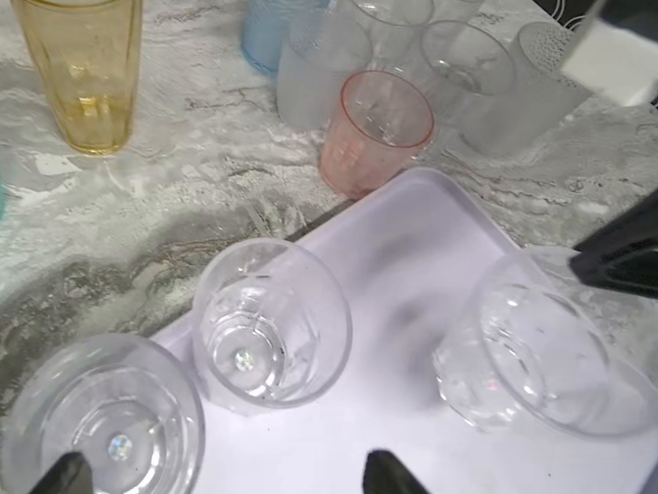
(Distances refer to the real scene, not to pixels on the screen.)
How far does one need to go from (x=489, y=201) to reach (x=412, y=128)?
0.122 metres

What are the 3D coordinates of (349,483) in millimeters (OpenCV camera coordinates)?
(9, 138, 291)

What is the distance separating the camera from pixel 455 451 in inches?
12.85

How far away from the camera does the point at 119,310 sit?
11.12 inches

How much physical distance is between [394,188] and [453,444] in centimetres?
19.4

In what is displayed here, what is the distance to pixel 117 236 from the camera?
30.5cm

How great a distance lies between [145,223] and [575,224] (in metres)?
0.391

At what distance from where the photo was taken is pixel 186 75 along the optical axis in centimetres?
39.6

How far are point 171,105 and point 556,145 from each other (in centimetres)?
39.5

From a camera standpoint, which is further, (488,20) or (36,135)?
(488,20)

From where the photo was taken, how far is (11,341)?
0.817ft

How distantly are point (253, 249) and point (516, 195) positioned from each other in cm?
31.0

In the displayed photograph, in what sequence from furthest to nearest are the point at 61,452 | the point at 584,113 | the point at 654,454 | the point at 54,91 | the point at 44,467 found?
the point at 584,113 → the point at 654,454 → the point at 54,91 → the point at 61,452 → the point at 44,467

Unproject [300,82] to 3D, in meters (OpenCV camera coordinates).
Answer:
(-0.026, -0.127, 0.361)

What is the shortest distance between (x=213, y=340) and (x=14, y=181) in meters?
0.193

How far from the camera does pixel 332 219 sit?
363mm

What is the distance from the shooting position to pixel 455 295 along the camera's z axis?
38.4 cm

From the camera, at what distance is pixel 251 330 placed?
0.995 feet

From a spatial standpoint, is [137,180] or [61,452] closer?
[61,452]

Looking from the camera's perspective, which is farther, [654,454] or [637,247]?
[654,454]

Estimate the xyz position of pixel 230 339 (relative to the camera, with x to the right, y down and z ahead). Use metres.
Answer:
(-0.069, 0.059, 0.296)

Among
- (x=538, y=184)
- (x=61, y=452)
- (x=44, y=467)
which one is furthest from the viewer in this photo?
(x=538, y=184)

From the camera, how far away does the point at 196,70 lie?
402mm
